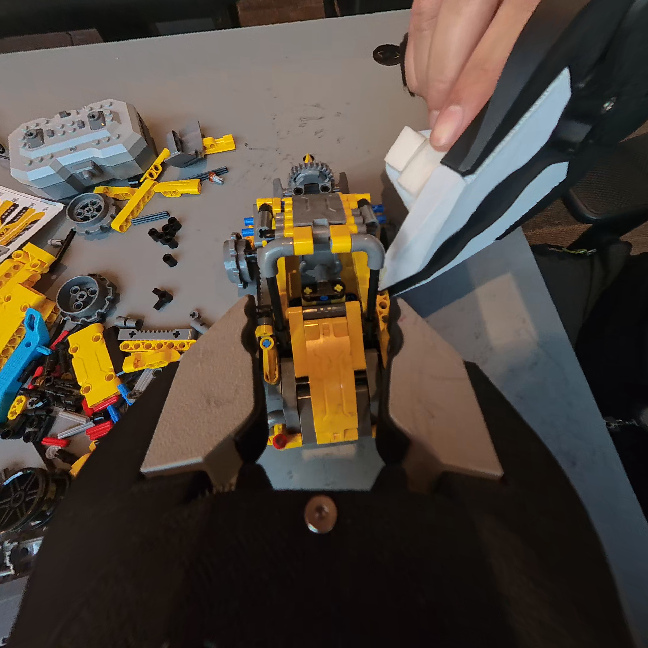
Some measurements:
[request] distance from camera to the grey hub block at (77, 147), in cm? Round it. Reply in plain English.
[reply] Relative to the camera, the grey hub block at (77, 147) sits at a depth of 22cm.
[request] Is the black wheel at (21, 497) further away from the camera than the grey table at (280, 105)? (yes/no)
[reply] no
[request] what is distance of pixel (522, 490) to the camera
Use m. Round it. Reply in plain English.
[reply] Pixel (522, 490) appears at a camera distance of 0.06m.
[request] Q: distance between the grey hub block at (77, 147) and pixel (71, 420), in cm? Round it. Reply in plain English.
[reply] The direct distance between the grey hub block at (77, 147) and pixel (71, 420) works out to 21cm.
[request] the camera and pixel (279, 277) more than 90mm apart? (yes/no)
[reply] yes
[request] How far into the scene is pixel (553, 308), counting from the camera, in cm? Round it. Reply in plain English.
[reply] Seen from the camera, pixel (553, 308) lies at a depth of 20cm.
